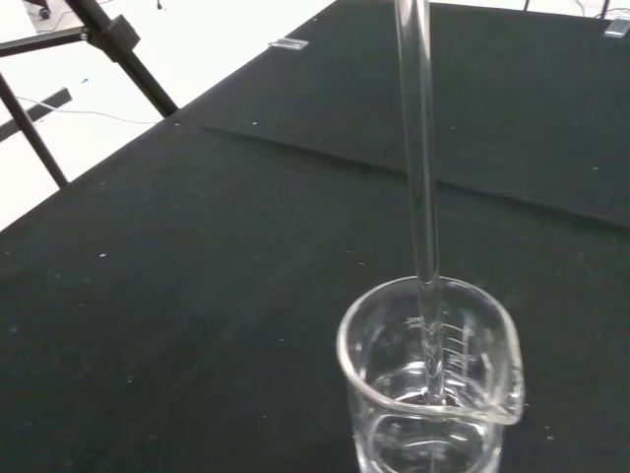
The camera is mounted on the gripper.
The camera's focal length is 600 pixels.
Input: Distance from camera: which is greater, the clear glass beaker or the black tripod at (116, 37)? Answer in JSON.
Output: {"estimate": "black tripod"}
